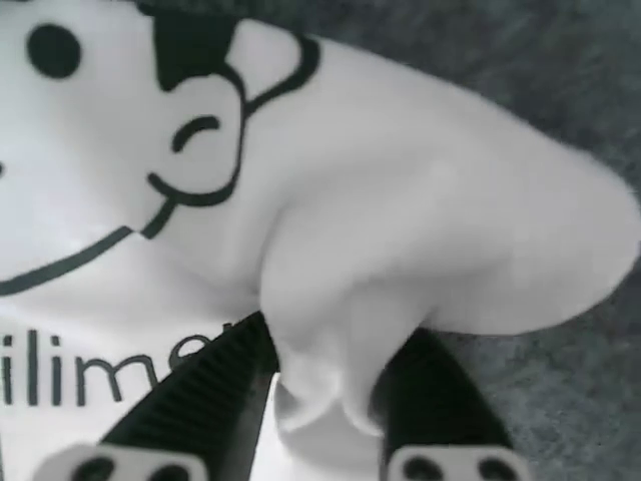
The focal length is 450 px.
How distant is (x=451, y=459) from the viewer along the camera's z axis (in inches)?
2.96

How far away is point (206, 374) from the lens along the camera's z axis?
9.7 cm

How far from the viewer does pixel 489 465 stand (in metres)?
0.08

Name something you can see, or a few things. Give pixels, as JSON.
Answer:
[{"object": "white shirt", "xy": [401, 200]}]

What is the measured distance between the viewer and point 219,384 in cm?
9.6

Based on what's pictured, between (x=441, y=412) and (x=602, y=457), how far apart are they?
0.269 feet

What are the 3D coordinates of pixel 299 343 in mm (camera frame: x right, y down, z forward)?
(-8, 27, 119)

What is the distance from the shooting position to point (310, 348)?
0.12 metres

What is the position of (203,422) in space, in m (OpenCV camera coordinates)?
(-0.024, 0.035, 0.087)

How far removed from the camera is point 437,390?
0.10 meters

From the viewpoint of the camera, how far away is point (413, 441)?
0.08 metres

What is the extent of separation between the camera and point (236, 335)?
0.360ft
